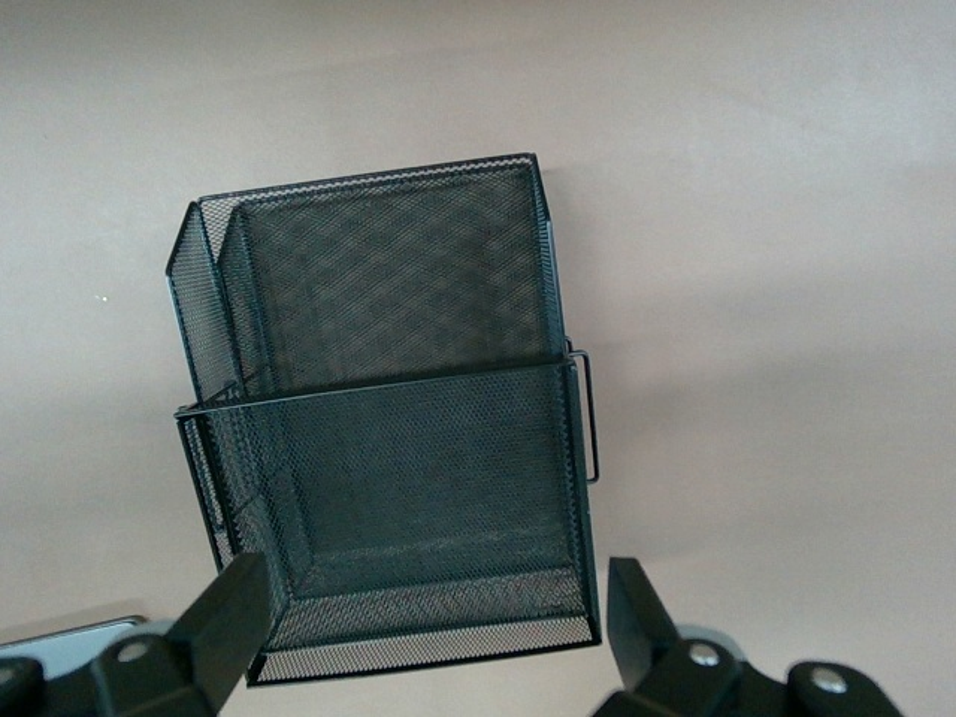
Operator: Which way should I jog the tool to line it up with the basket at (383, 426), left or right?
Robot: left
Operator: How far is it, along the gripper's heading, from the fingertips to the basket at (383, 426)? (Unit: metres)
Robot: 0.347
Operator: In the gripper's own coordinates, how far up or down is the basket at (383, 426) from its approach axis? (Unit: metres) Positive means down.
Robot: 0.039
